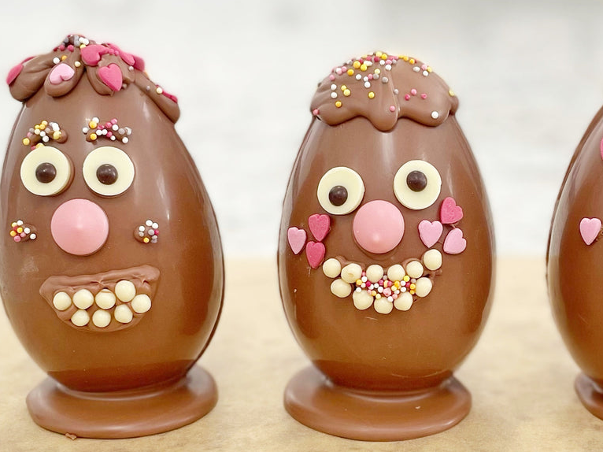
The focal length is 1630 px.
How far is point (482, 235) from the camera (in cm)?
69.7
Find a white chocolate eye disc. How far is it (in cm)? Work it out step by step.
Position in the image: (46, 171)
Edge pixels: (19, 169), (72, 172)
Span in pixels = √((72 − 19)² + (172 − 169)²) = 53 px
True span ≈ 2.2 cm
Distance from the camera = focal length × true span / span in pixels = 1630 × 2.2 / 53 = 67.7 cm
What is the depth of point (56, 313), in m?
0.679
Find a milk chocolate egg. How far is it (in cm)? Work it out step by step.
Position in the image: (106, 246)
Edge pixels: (77, 36), (131, 432)
Span in pixels = √((131 − 77)² + (432 − 36)²) = 400 px
True span ≈ 16.7 cm
Distance from the camera = focal length × true span / span in pixels = 1630 × 16.7 / 400 = 68.1 cm
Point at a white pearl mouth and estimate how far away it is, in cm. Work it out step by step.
Position in the image: (384, 281)
Edge pixels: (331, 286), (436, 275)
Span in pixels = √((436 − 331)² + (286 − 275)²) = 106 px
True span ≈ 4.4 cm
Distance from the camera = focal length × true span / span in pixels = 1630 × 4.4 / 106 = 67.7 cm
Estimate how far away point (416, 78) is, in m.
0.689
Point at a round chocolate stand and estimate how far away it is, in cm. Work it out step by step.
Position in the image: (122, 407)
Edge pixels: (30, 413), (217, 398)
Span in pixels = √((217 − 30)² + (413 − 398)²) = 188 px
True span ≈ 8.2 cm
Distance from the camera = focal length × true span / span in pixels = 1630 × 8.2 / 188 = 71.1 cm
